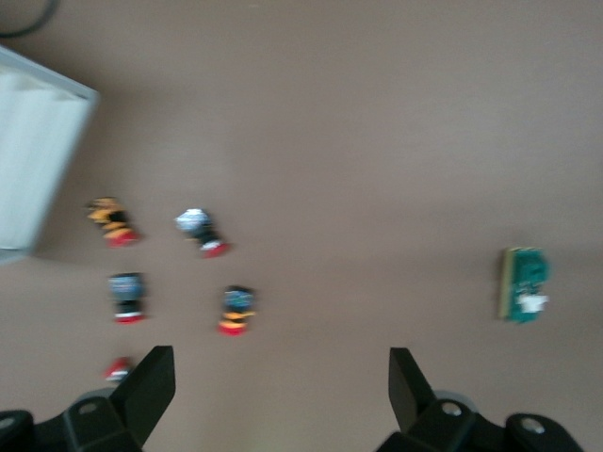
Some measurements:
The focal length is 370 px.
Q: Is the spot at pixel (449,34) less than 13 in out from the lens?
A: no
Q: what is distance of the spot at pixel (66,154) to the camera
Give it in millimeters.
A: 556 mm, roughly.
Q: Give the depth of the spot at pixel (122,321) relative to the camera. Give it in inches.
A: The spot at pixel (122,321) sits about 22.9 in away.
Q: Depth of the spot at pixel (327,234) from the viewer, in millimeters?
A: Approximately 597 mm.
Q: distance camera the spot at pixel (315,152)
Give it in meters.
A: 0.578 m from the camera.
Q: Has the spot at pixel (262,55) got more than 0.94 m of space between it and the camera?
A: no
